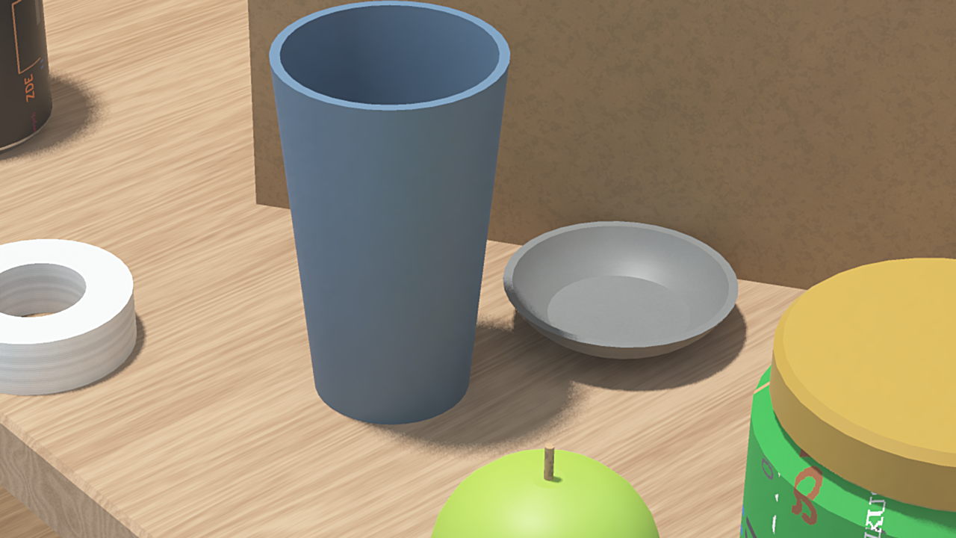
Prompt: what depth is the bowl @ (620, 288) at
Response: about 78.2 centimetres

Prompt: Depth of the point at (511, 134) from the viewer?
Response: about 79.0 centimetres

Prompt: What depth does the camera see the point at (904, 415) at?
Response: about 50.1 centimetres

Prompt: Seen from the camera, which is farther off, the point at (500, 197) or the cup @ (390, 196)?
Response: the point at (500, 197)

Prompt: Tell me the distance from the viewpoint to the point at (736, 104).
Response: about 76.2 centimetres

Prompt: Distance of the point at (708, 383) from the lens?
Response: about 74.3 centimetres

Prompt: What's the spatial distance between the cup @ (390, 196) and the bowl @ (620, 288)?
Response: about 13.4 centimetres

